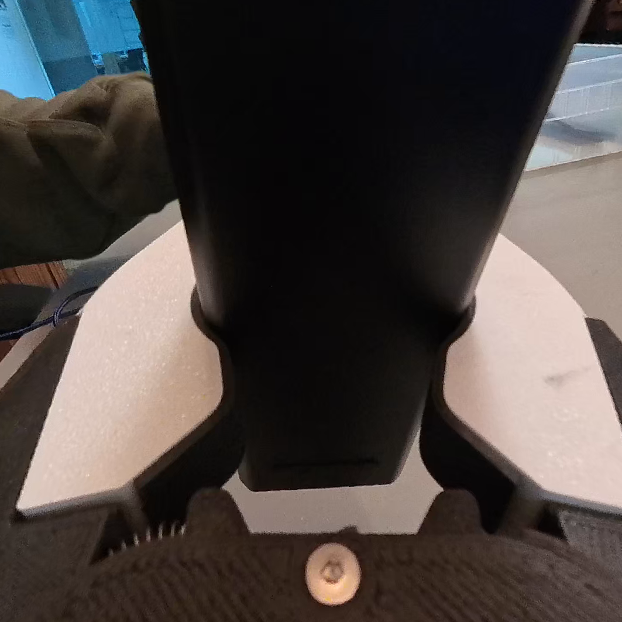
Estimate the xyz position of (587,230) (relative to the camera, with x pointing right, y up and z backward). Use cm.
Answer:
(21.1, 6.3, -34.3)

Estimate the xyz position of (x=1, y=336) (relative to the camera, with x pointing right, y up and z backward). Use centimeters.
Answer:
(-26.4, -1.7, -42.5)

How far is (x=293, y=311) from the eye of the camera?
3.17 inches

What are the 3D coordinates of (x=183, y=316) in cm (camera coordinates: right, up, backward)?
(-2.4, 0.0, -9.1)

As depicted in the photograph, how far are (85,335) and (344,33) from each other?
0.226 ft

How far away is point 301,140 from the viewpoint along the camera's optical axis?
0.057 meters

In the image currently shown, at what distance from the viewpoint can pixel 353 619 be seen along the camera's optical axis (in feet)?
0.169

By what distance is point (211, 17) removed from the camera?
47 mm

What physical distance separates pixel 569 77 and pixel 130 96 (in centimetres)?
38.8

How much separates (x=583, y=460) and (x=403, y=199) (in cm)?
4.4

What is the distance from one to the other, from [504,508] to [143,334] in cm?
6.5

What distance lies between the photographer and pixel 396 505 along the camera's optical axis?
0.196 m

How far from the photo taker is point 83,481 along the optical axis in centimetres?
6.8

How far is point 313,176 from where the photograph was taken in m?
0.061

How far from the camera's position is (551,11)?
4.6 cm

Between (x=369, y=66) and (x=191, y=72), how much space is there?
0.067ft

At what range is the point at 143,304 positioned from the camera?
0.310 ft
